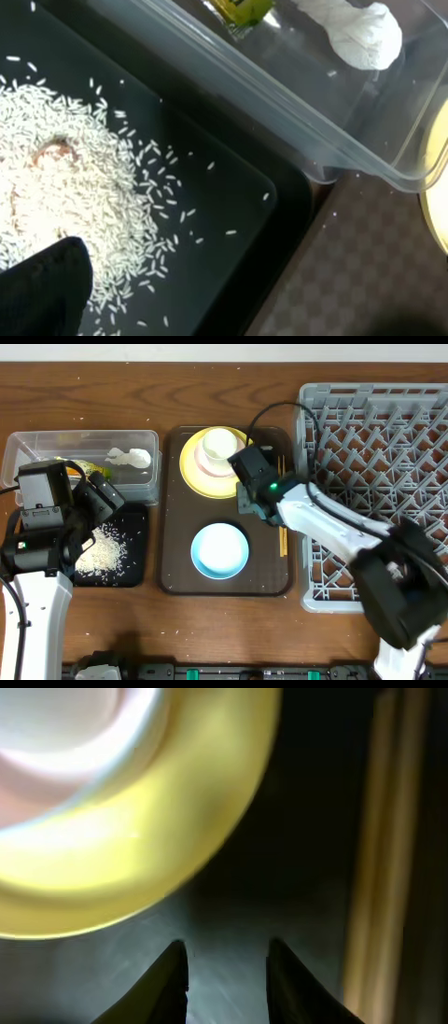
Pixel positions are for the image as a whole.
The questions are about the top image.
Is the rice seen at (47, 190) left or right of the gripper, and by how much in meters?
Left 0.132 meters.
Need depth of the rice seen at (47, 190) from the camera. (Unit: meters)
0.236 meters.
